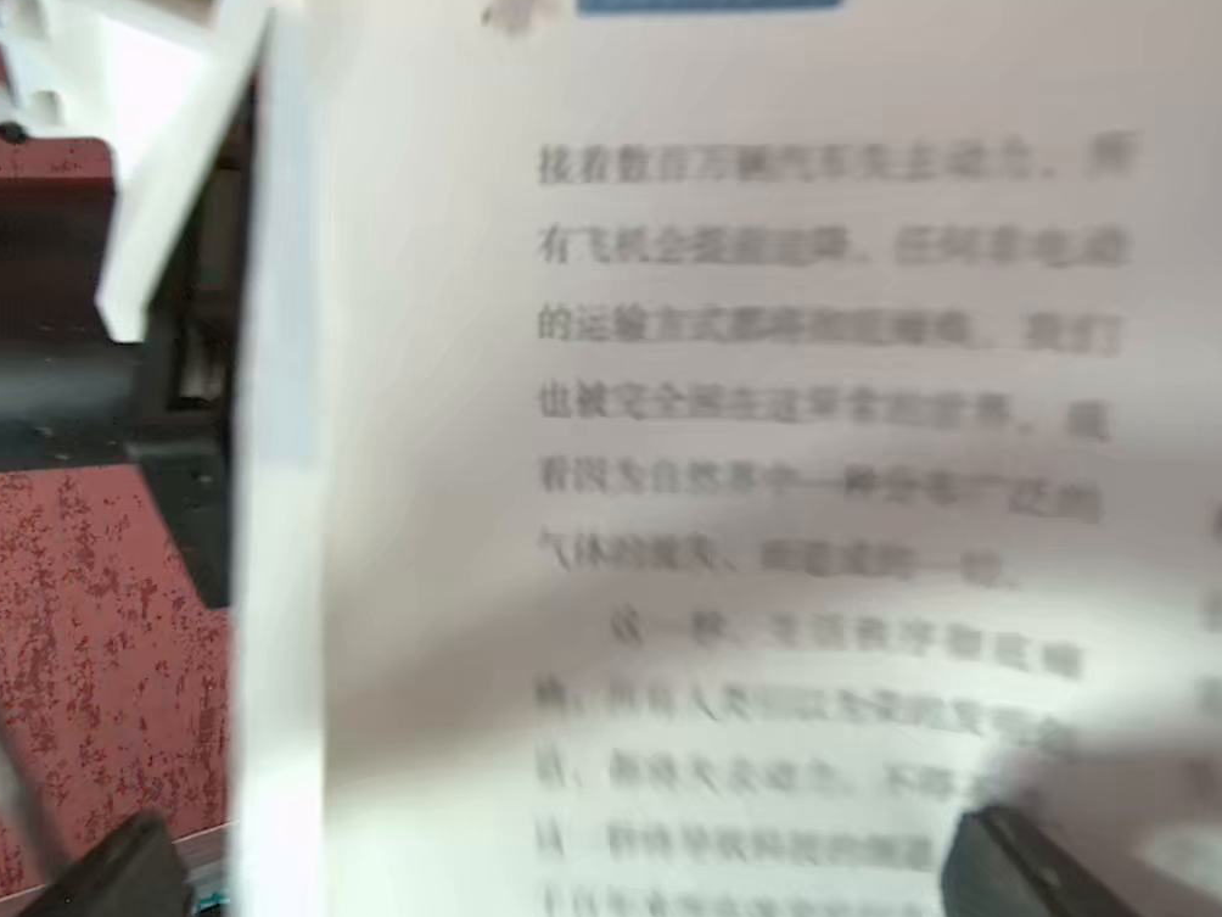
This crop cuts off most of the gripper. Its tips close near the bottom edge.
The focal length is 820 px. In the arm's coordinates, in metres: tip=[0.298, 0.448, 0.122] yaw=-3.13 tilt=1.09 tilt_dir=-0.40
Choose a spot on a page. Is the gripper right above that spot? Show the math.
Page: pixel (1029, 185)
Going straight down, the gripper lands at: (683, 816)
Offset right in the picture ≈ 0.026 m
Offset up in the picture ≈ 0.072 m
Picture right, in the arm's axes = (cos(yaw), sin(yaw)) = (cos(-3.13), sin(-3.13)) = (-1.000, -0.012)
Picture up, in the arm's axes = (-sin(yaw), cos(yaw)) = (0.012, -1.000)
Move = offset right * picture right + offset up * picture up = 0.026 * (-1.000, -0.012) + 0.072 * (0.012, -1.000) = (-0.025, -0.072) m
Target = tip + move = (0.298, 0.448) + (-0.025, -0.072) = (0.273, 0.376) m
Length of the move = sqrt((-0.025)^2 + (-0.072)^2) = 0.076 m
Lined up (within 0.02 m)? 0.076 >= 0.02, so no
